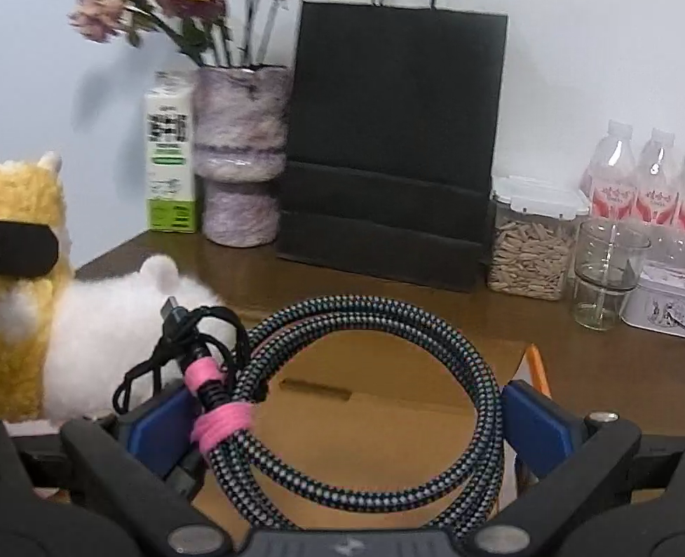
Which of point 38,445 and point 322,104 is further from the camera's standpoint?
point 322,104

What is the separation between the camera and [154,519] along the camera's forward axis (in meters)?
0.060

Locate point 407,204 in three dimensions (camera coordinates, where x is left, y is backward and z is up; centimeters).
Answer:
(-7.6, -60.9, 8.7)

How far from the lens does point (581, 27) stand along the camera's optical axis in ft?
1.842

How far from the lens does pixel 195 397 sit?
13.0 cm

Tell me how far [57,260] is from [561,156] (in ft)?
2.090

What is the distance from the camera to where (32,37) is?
0.810 meters

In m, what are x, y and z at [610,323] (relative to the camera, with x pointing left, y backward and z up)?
(-0.314, -0.554, -0.055)

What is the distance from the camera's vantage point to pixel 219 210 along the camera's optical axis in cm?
69.7

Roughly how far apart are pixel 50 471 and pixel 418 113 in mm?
554

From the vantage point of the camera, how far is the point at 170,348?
145 mm

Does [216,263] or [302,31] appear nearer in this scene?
[302,31]

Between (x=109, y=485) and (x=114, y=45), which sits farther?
(x=114, y=45)

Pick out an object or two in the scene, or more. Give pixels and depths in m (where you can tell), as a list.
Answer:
- counter [667,375]: 0.462 m
- coiled cable [370,409]

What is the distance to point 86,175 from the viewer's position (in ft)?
2.908

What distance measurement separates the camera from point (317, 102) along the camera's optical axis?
0.602 meters

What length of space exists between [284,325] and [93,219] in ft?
2.954

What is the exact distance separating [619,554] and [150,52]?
882mm
